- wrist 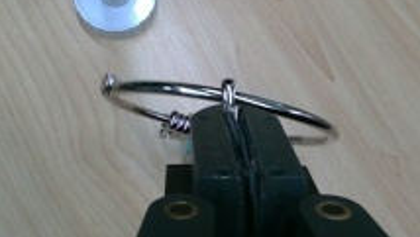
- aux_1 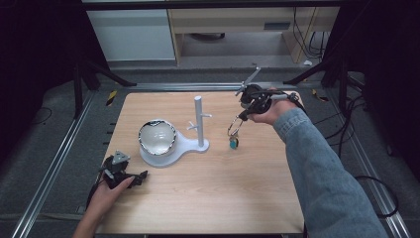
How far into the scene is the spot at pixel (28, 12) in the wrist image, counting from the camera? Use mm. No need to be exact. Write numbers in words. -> Two hundred ninety-eight millimetres.
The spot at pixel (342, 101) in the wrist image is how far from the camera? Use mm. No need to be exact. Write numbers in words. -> Three hundred sixteen millimetres.
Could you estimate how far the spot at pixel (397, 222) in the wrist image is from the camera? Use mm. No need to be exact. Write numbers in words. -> Three hundred six millimetres.
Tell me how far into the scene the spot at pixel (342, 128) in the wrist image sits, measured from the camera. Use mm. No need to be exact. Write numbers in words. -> Three hundred twelve millimetres.
